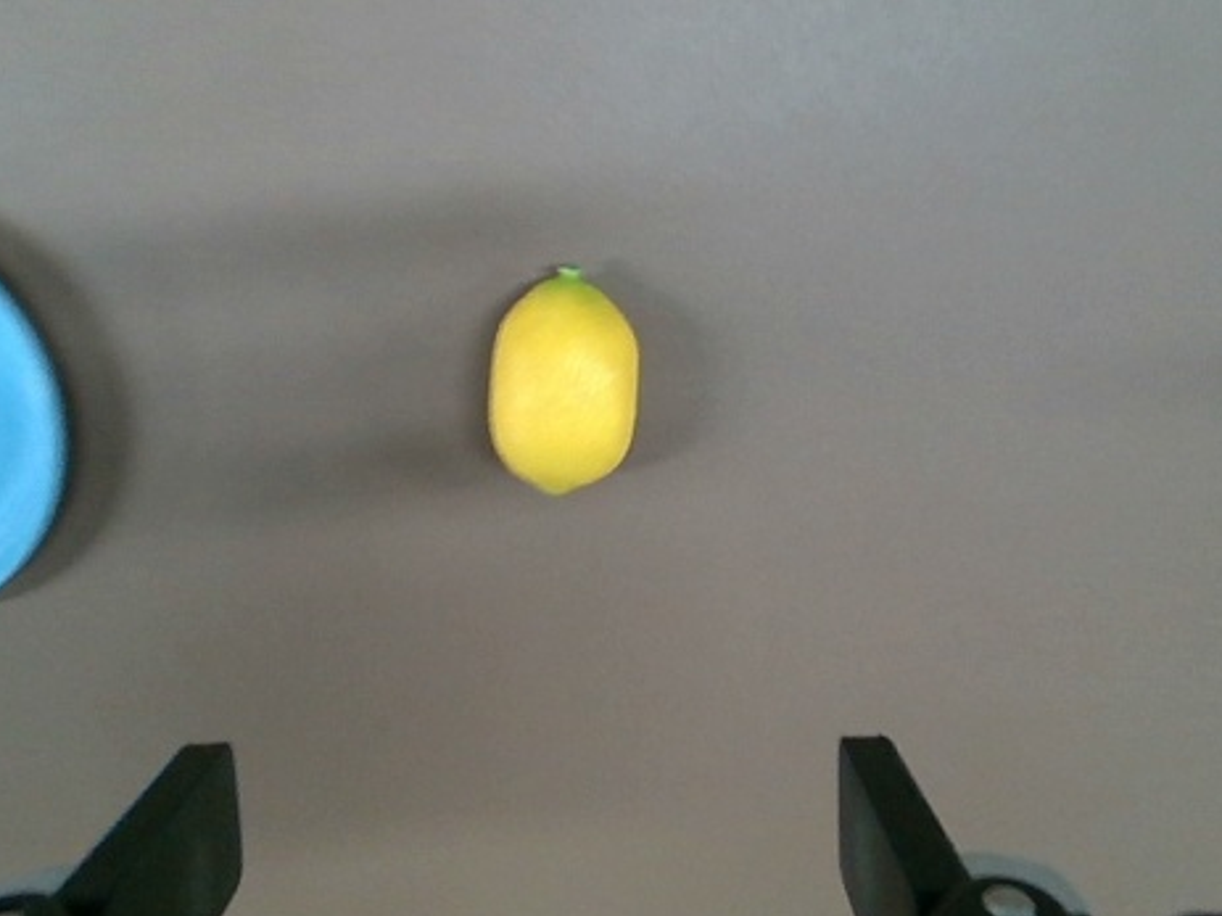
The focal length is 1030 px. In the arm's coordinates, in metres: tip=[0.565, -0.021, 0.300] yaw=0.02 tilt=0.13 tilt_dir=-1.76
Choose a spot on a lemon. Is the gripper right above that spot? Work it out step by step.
Lemon: at (563, 357)
Where the gripper would land: (590, 384)
Gap right in the image ≈ -0.011 m
Gap up in the image ≈ 0.010 m
Image right, in the arm's axes = (cos(yaw), sin(yaw)) = (cos(0.02), sin(0.02)) = (1.000, 0.020)
Image up, in the arm's axes = (-sin(yaw), cos(yaw)) = (-0.020, 1.000)
Move = gap right * image right + gap up * image up = -0.011 * (1.000, 0.020) + 0.010 * (-0.020, 1.000) = (-0.011, 0.010) m
New position = tip + move = (0.565, -0.021) + (-0.011, 0.010) = (0.554, -0.011) m
Distance to move = sqrt((-0.011)^2 + 0.010^2) = 0.015 m
Lined up (within 0.02 m)? 0.015 < 0.02, so yes
